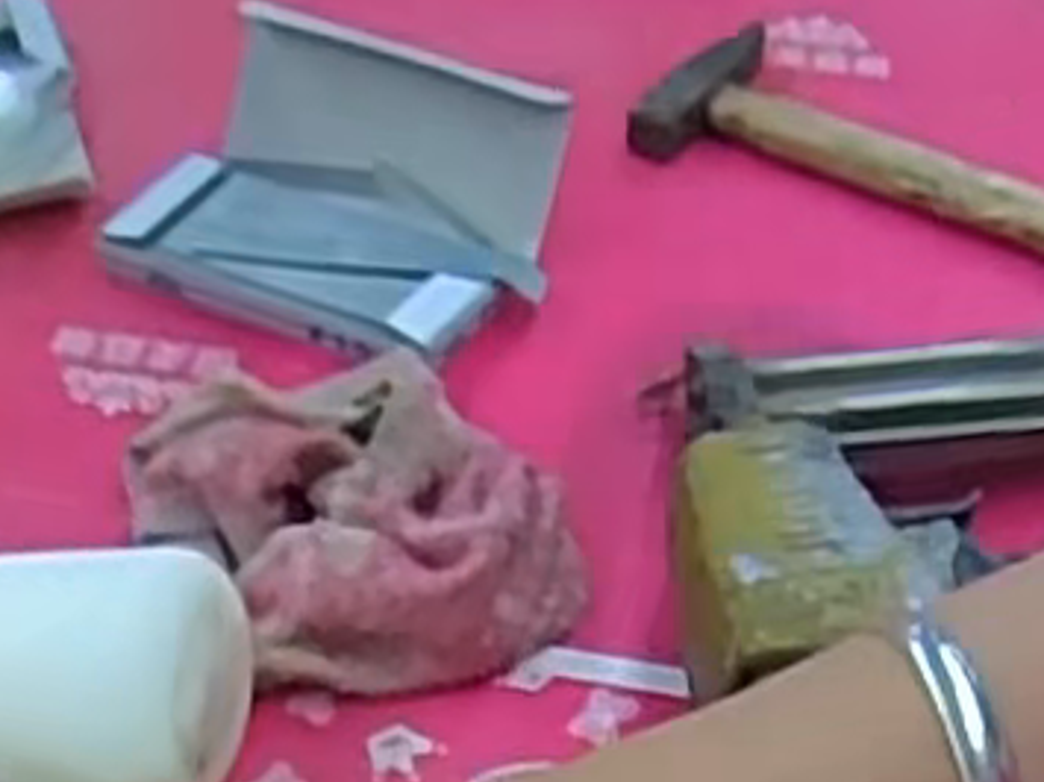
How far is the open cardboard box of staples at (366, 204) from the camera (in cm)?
65.1
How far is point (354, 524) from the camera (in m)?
0.536
